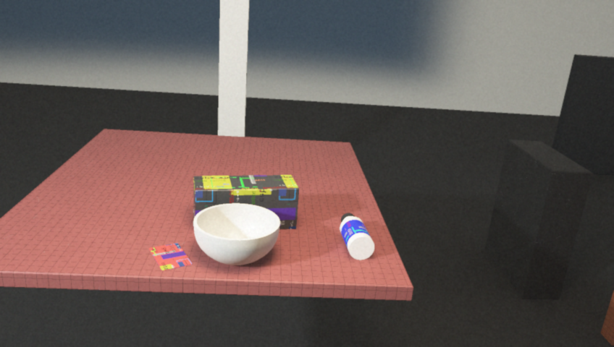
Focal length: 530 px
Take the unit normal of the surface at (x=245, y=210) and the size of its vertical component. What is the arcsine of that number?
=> 3°
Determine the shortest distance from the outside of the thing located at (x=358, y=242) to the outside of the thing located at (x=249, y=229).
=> 5.2 inches
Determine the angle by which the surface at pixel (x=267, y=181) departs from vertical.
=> 90°
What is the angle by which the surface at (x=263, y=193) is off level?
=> 87°
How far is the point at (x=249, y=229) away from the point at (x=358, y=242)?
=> 8.3 inches
